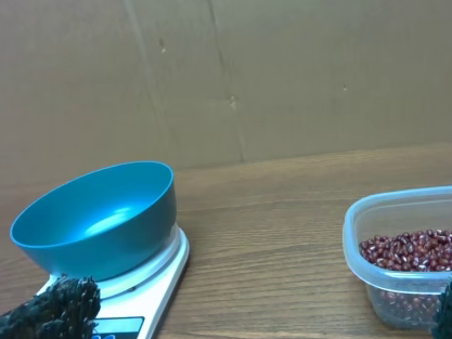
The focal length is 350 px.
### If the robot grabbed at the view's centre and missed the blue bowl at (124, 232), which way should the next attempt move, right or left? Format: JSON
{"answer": "left"}

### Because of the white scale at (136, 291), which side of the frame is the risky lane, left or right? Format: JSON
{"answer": "left"}

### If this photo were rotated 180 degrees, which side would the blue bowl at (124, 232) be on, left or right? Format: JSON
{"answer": "right"}

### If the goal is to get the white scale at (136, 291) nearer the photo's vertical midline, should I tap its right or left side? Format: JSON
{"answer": "left"}

